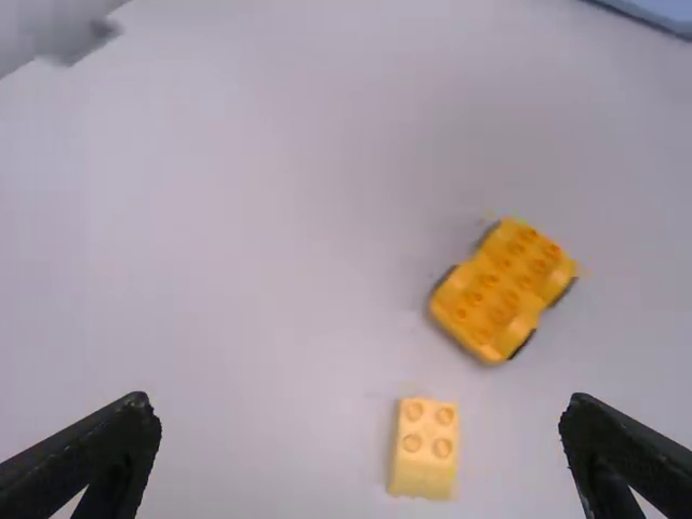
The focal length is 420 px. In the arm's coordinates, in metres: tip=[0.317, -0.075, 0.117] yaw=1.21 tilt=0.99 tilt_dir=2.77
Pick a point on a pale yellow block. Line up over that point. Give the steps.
Pale yellow block: at (426, 440)
Spot straight below the gripper: (355, 472)
Error right in the picture ≈ 0.036 m
Error up in the picture ≈ 0.014 m
Picture right, in the arm's axes = (cos(yaw), sin(yaw)) = (cos(1.21), sin(1.21)) = (0.353, 0.936)
Picture up, in the arm's axes = (-sin(yaw), cos(yaw)) = (-0.936, 0.353)
Move = error right × picture right + error up × picture up = 0.036 × (0.353, 0.936) + 0.014 × (-0.936, 0.353) = (0.000, 0.039) m
New position = tip + move = (0.317, -0.075) + (0.000, 0.039) = (0.317, -0.036) m
Distance to move = √(0.000² + 0.039²) = 0.039 m
Lined up before the move (within 0.02 m)? 0.039 ≥ 0.02, so no
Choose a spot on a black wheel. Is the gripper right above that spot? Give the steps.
Black wheel: at (513, 354)
Spot straight below the gripper: (355, 472)
Error right in the picture ≈ 0.095 m
Error up in the picture ≈ 0.064 m
Picture right, in the arm's axes = (cos(yaw), sin(yaw)) = (cos(1.21), sin(1.21)) = (0.353, 0.936)
Picture up, in the arm's axes = (-sin(yaw), cos(yaw)) = (-0.936, 0.353)
Move = error right × picture right + error up × picture up = 0.095 × (0.353, 0.936) + 0.064 × (-0.936, 0.353) = (-0.026, 0.112) m
New position = tip + move = (0.317, -0.075) + (-0.026, 0.112) = (0.291, 0.037) m
Distance to move = √((-0.026)² + 0.112²) = 0.115 m
Lined up (within 0.02 m)? 0.115 ≥ 0.02, so no
